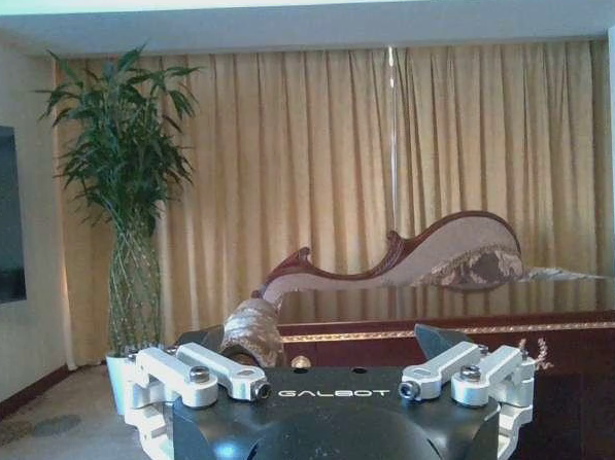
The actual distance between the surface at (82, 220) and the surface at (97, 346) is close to 0.97 m.
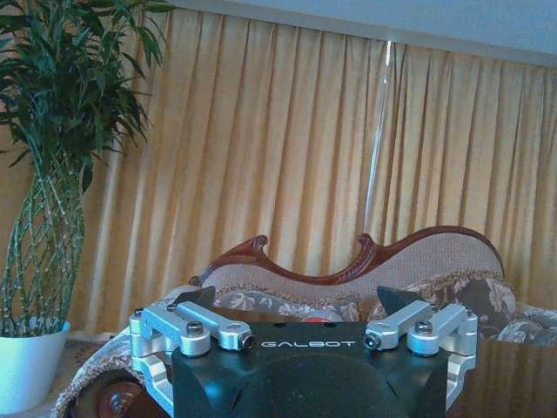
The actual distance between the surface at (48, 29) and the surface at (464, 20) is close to 2.21 m.
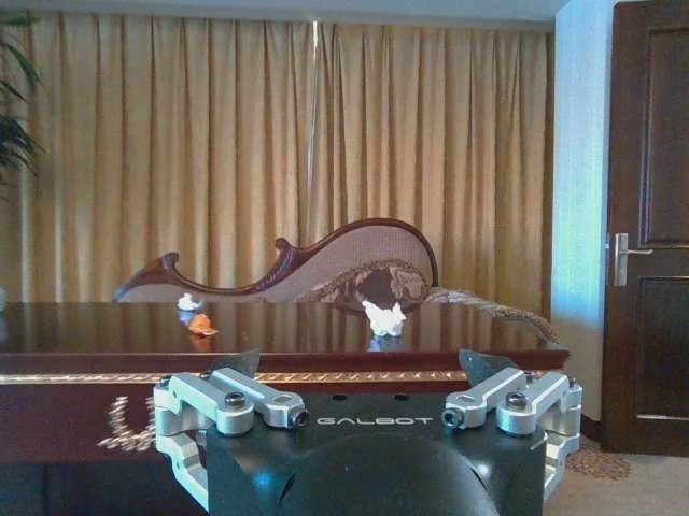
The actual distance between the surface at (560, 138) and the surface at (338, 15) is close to 1.50 m.
